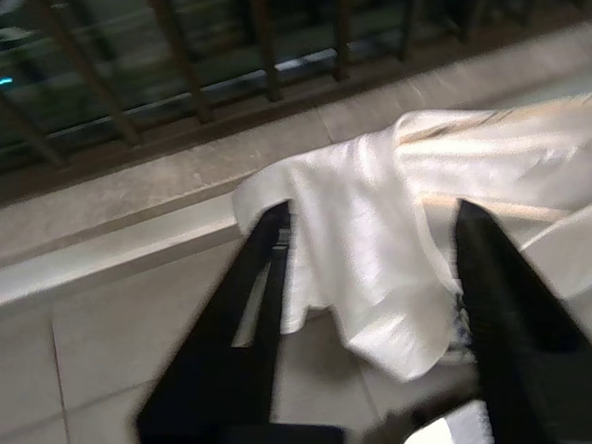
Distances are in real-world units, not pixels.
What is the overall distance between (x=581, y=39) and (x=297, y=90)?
0.62 m

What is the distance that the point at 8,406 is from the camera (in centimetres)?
96.1

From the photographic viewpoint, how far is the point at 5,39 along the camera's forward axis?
2.086ft

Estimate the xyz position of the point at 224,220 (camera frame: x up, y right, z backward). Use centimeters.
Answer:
(0.3, -15.6, -104.0)

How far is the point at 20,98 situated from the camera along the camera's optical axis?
2.360 ft

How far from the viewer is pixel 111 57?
71.0 cm

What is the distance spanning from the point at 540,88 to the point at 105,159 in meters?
0.86

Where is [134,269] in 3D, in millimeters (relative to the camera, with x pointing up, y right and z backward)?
(-108, -363, -1065)

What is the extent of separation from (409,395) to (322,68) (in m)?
0.65

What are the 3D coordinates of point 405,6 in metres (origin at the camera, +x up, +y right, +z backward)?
(0.373, 0.190, -0.783)

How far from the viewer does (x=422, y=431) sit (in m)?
0.67

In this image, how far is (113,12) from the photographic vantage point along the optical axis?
649mm

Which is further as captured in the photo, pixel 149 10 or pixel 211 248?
pixel 211 248

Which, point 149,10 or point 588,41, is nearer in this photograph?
point 149,10

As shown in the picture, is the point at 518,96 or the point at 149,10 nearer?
the point at 149,10

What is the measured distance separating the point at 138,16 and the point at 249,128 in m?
0.28

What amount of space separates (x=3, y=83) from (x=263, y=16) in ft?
1.26

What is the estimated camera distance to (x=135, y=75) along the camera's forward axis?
0.75m

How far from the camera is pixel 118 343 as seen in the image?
100.3 centimetres

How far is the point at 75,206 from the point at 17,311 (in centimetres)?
37.1

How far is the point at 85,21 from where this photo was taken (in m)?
0.65
